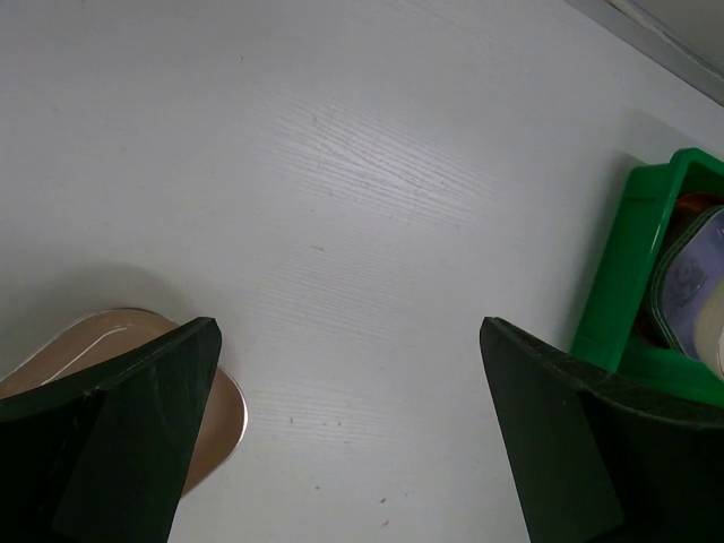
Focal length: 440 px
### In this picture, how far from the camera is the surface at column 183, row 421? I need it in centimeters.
12.2 centimeters.

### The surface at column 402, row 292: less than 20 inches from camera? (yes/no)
Yes.

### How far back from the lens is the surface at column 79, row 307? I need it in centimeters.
30.2 centimeters.

